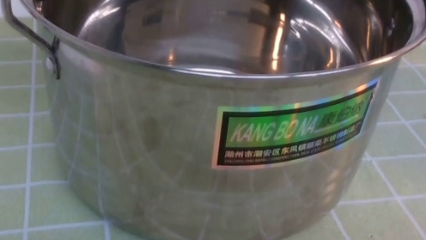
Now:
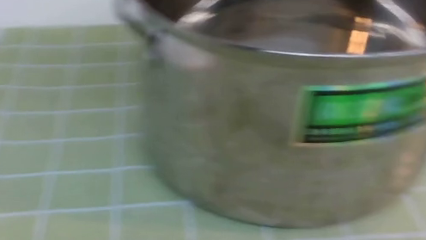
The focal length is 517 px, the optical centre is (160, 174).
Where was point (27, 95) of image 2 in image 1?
out of view
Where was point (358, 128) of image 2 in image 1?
[278, 150]
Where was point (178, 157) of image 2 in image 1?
[92, 176]
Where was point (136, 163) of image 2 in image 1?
[49, 177]
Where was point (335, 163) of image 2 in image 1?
[258, 185]
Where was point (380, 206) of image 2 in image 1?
[305, 225]
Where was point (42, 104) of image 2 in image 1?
out of view
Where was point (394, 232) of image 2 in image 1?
out of view
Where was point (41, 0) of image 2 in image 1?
out of view
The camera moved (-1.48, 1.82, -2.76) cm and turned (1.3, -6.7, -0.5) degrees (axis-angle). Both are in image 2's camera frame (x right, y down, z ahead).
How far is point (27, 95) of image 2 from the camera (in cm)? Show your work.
In image 1: out of view, so can't triangulate
Depth by eye ≈ 45.8 cm
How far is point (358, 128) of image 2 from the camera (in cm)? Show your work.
In image 1: (278, 150)
Lens distortion: small
Corrected for the turn = (278, 150) rotated by (-1.3, 6.7, 0.5) degrees = (344, 162)
Disparity in y = 162 − 128 = 34 px
Pixels from centre = 162 − 174 = -12 px
Depth = (focal length × move down − pixels from centre × move ahead) / disparity = (517 × 1.82 − (-12) × (-2.76)) / 34 = (940.94 − 33.12) / 34 = 907.82 / 34 = 26.7 cm
